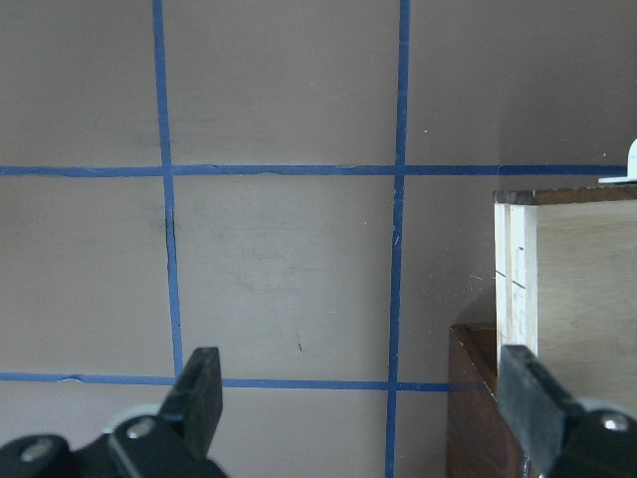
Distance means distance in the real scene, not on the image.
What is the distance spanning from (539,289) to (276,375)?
0.291 metres

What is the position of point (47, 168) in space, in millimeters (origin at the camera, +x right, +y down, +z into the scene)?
(-290, -72, 482)

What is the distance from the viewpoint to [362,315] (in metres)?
0.496

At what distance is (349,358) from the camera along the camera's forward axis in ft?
1.658

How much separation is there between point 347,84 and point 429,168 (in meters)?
0.116

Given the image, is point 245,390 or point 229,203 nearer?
point 229,203

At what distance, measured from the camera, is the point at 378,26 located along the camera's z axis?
44.4 cm

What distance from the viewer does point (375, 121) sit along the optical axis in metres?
0.460

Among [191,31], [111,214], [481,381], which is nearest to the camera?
[481,381]

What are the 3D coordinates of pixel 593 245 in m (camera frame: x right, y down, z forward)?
(0.203, 0.006, 0.352)

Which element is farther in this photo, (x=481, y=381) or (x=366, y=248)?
(x=366, y=248)

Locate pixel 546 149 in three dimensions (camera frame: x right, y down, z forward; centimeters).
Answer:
(21.7, -8.7, 45.8)

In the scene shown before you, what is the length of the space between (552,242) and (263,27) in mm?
325

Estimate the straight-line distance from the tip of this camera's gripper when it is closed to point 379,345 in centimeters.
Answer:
35.3

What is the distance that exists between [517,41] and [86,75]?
422 millimetres

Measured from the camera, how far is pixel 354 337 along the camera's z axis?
1.642ft

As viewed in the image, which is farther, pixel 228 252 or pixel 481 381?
pixel 228 252

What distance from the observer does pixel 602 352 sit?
36.2cm

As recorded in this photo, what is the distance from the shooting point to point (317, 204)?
477 mm

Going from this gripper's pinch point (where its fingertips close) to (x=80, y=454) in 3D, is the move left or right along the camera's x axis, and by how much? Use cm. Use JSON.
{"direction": "left", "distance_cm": 6.4}

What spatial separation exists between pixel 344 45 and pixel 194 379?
0.398 metres

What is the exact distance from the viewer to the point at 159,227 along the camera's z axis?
48.8 cm

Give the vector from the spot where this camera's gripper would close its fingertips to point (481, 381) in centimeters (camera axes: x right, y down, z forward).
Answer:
(11.7, 8.1, 22.8)

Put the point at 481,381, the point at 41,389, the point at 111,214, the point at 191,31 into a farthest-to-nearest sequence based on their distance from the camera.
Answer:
the point at 41,389
the point at 111,214
the point at 191,31
the point at 481,381

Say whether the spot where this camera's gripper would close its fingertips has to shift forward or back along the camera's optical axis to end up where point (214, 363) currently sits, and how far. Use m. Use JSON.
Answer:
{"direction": "back", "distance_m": 0.023}

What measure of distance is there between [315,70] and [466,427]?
373 millimetres

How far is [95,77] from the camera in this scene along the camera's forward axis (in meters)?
0.463
